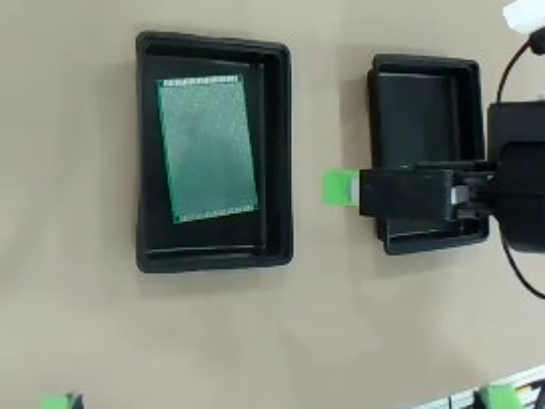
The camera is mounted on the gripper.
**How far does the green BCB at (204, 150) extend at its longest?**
11.7 centimeters

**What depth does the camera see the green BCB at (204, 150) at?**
60.6 centimeters

